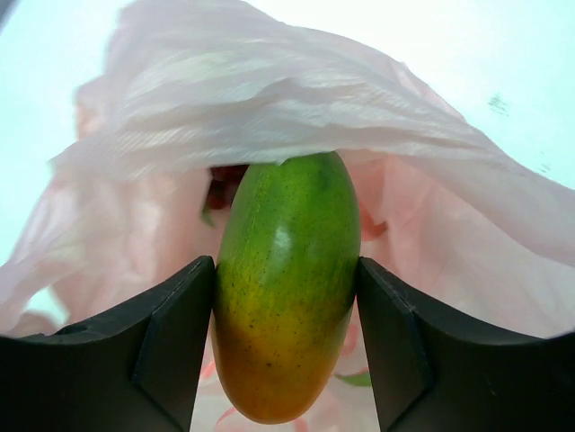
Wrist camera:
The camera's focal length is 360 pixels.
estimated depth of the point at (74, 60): 14 inches
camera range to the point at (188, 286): 4 inches
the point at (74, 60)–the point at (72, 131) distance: 3 inches
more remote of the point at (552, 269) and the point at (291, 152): the point at (552, 269)
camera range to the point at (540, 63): 10 inches
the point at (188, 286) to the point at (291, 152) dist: 2 inches
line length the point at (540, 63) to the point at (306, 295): 11 inches
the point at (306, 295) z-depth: 5 inches
